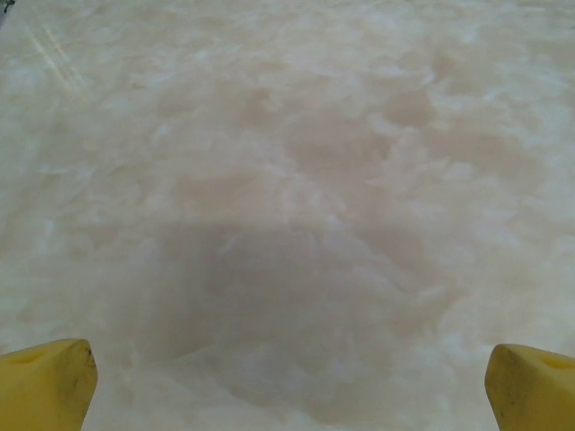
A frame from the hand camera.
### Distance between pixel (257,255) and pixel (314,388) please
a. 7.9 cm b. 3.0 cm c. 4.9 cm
a. 7.9 cm

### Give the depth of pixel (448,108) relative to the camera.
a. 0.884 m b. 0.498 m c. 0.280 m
c. 0.280 m

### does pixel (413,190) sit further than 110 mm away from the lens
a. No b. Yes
b. Yes

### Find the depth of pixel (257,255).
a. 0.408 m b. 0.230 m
b. 0.230 m

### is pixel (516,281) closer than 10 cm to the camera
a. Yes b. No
b. No

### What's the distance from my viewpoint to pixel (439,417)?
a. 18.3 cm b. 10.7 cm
a. 18.3 cm

